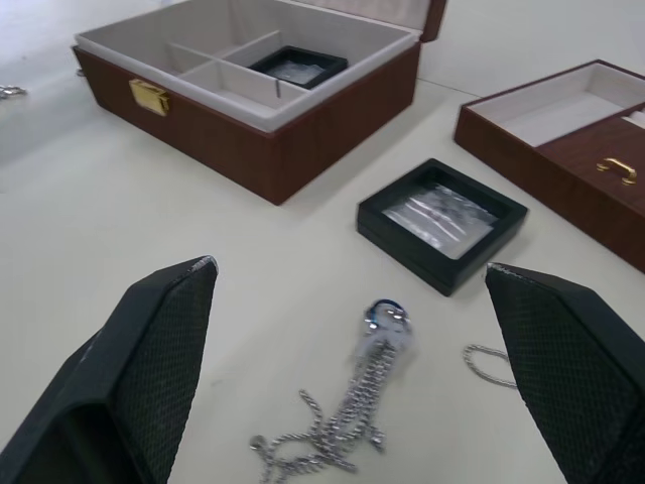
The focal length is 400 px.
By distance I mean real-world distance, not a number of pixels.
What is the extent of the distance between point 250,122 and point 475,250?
0.461 ft

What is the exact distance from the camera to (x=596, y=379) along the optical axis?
0.210ft

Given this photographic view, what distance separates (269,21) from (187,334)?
37.9cm

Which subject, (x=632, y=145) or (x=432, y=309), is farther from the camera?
(x=632, y=145)

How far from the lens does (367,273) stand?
0.693 ft

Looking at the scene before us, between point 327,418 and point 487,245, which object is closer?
point 327,418

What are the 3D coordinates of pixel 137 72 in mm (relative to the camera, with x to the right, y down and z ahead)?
(-128, -118, 272)

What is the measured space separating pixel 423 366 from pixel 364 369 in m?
0.027

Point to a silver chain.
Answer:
[373,387]

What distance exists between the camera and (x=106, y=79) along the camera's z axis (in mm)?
303

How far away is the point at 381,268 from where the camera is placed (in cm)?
21.4

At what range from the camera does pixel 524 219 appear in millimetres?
219

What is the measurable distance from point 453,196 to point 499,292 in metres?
0.151

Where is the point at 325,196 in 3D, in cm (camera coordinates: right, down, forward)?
(0.2, -2.9, 25.6)

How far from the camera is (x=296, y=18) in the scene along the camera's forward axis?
14.11 inches

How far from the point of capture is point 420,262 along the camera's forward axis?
0.665 ft

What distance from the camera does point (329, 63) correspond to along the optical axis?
35.1 centimetres
